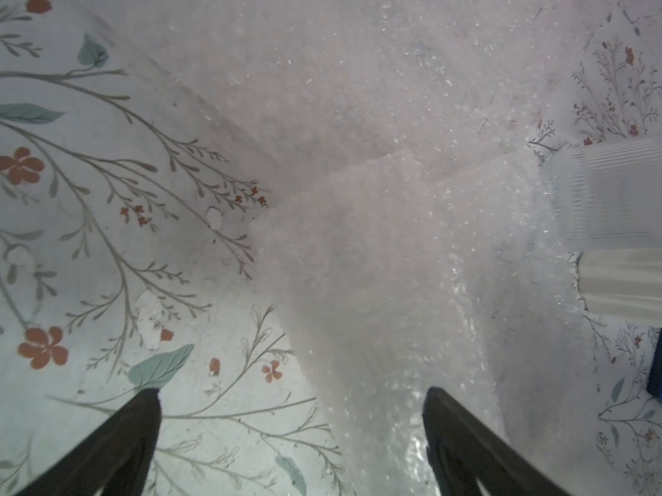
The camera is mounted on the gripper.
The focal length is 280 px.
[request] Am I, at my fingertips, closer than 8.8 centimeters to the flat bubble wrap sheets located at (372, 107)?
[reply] no
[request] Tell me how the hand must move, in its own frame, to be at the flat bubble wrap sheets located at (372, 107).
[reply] right by 4.4 centimeters, then up by 8.2 centimeters, then forward by 12.9 centimeters
